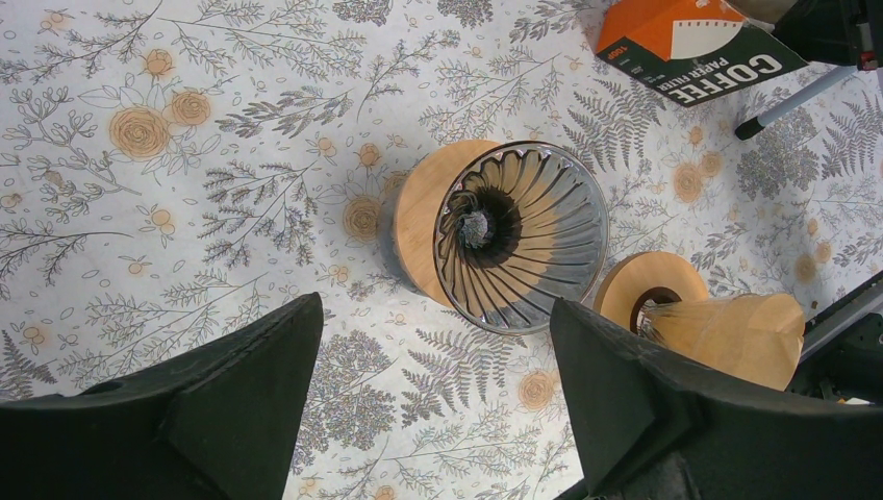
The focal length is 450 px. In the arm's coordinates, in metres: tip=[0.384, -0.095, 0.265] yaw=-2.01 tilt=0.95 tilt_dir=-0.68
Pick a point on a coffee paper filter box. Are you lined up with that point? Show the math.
Coffee paper filter box: at (685, 44)
Spot straight below the gripper: (350, 286)
Error right in the image ≈ 0.291 m
Error up in the image ≈ 0.222 m
Image right, in the arm's axes = (cos(yaw), sin(yaw)) = (cos(-2.01), sin(-2.01)) = (-0.425, -0.905)
Image up, in the arm's axes = (-sin(yaw), cos(yaw)) = (0.905, -0.425)
Move = error right × image right + error up × image up = 0.291 × (-0.425, -0.905) + 0.222 × (0.905, -0.425) = (0.077, -0.358) m
Goal = tip + move = (0.384, -0.095) + (0.077, -0.358) = (0.461, -0.453) m
Length of the move = √(0.077² + (-0.358)²) = 0.366 m
Lined up (within 0.02 m)? 0.366 ≥ 0.02, so no
